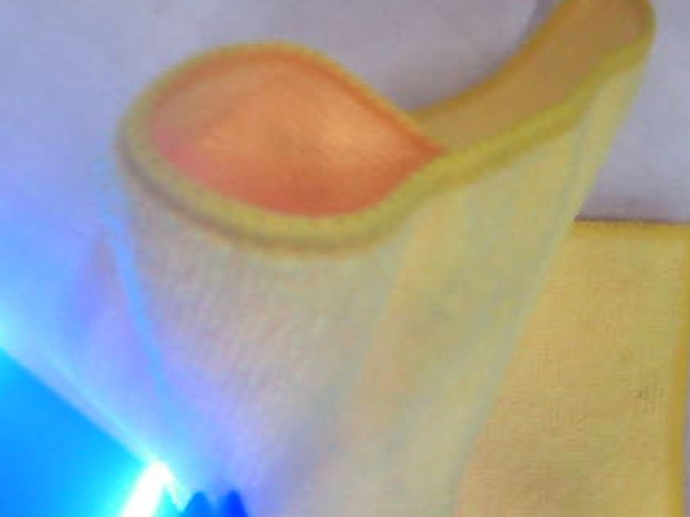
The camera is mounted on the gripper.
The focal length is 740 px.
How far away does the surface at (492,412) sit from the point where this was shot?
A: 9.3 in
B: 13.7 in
A: 9.3 in
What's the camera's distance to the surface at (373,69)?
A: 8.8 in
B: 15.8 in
A: 8.8 in
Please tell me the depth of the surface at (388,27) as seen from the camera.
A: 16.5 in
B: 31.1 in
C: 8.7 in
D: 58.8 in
C: 8.7 in
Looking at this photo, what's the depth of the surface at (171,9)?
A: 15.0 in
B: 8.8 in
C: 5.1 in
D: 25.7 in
B: 8.8 in
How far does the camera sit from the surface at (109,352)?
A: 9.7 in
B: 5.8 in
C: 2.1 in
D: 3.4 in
A: 9.7 in
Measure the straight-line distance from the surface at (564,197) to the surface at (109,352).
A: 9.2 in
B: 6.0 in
B: 6.0 in
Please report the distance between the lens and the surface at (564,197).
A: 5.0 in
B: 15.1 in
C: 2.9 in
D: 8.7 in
D: 8.7 in
